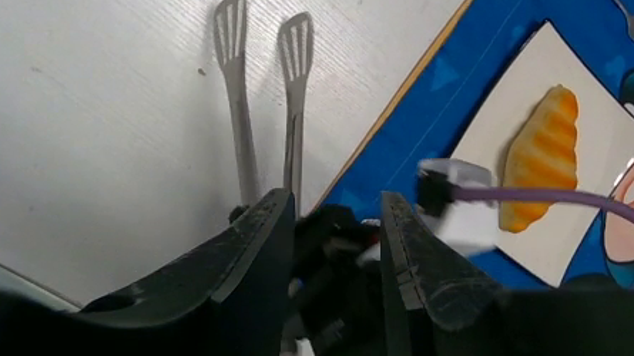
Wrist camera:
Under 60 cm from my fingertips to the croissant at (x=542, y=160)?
Yes
